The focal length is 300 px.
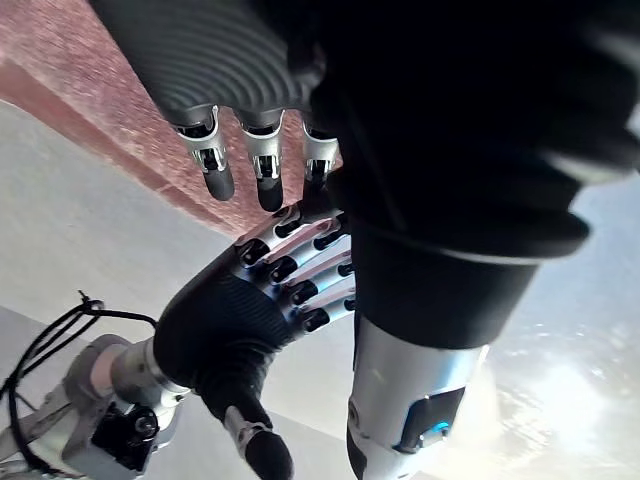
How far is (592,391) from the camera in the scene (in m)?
0.398

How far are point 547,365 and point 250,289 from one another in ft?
1.360

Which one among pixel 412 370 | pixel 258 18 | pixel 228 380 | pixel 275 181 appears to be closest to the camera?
pixel 258 18

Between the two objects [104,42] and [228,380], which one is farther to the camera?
[104,42]

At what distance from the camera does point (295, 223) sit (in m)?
0.166

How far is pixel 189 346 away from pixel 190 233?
0.242m

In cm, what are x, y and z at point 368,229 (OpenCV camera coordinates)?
(1.0, -0.5, 7.5)

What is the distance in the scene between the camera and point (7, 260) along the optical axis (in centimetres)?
49.0

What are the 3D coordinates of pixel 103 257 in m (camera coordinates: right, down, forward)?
(-0.326, 0.013, 0.439)

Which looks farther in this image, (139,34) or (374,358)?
(374,358)

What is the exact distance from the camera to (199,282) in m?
0.156

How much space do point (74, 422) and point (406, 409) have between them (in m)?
0.192

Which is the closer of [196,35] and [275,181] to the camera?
[196,35]

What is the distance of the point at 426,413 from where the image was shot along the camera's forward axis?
0.097 meters

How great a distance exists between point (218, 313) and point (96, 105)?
0.761ft

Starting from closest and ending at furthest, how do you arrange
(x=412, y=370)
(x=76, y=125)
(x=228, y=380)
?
(x=412, y=370)
(x=228, y=380)
(x=76, y=125)

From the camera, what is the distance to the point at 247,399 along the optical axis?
0.454 ft

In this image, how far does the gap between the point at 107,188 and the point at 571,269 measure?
0.478 m

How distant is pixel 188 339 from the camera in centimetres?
16.0

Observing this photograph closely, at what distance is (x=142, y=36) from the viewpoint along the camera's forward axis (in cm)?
7.5

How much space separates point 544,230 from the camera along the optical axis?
0.061 m

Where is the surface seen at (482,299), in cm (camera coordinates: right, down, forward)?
(3.8, 1.2, 7.4)
